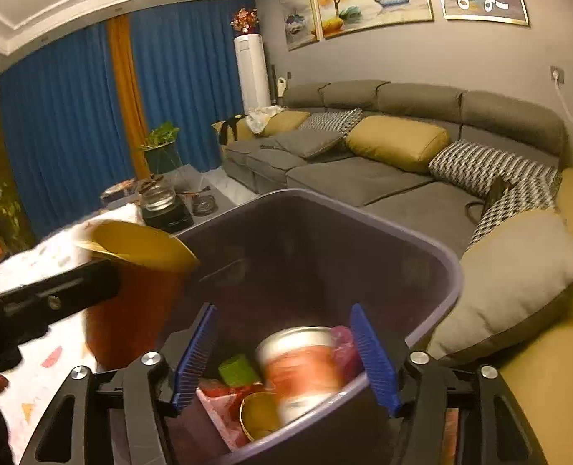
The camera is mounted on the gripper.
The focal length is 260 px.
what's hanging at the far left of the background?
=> Those are blue curtains.
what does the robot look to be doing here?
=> putting items in or taking them out of a container
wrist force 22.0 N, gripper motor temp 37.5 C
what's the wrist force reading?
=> 22.0 N
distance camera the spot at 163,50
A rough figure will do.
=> 8 feet
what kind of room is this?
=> a living room
